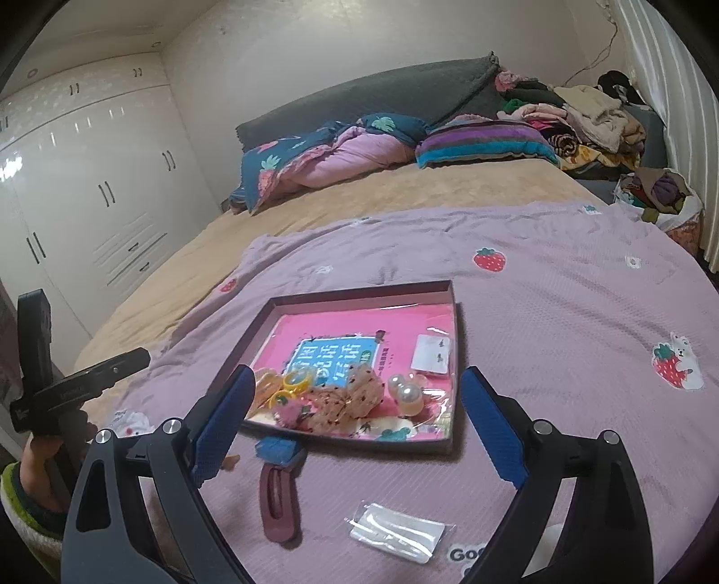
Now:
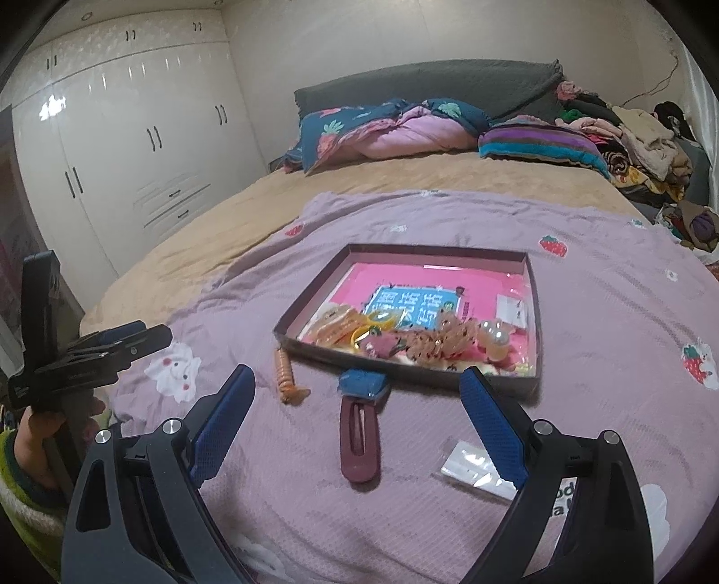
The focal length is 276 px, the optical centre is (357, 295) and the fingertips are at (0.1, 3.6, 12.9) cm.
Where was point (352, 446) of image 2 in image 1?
[271, 510]
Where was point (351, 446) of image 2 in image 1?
[270, 510]
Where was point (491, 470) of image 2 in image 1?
[400, 532]
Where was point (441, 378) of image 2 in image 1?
[350, 443]
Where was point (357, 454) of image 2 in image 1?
[276, 518]
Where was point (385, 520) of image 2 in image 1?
[308, 575]
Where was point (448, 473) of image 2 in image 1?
[357, 536]
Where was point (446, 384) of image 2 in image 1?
[357, 446]
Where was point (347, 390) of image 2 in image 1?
[264, 458]
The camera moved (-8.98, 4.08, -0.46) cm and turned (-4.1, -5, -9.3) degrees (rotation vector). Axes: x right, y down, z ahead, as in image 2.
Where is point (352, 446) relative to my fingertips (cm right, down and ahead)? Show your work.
Same point in image 1: (271, 510)
Lens distortion: too large to triangulate
Depth: about 21.8 cm
Right of the camera: about -0.5 cm
Down from the camera: about 13.3 cm
From the fingertips = (right, down, depth) - fingertips = (-0.5, 13.3, 21.8) - (0.1, 3.6, 12.9) = (-0.6, 9.7, 8.9) cm
Would closing now pinch that exact spot? no
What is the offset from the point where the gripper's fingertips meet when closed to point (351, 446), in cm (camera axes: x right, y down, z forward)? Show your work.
Same point in image 1: (270, 510)
Lens distortion: too large to triangulate
Depth: about 21.8 cm
Right of the camera: about -0.5 cm
Down from the camera: about 13.3 cm
From the fingertips = (right, down, depth) - fingertips = (-0.5, 13.3, 21.8) - (0.1, 3.6, 12.9) = (-0.6, 9.7, 8.9) cm
Would closing now pinch that exact spot? no
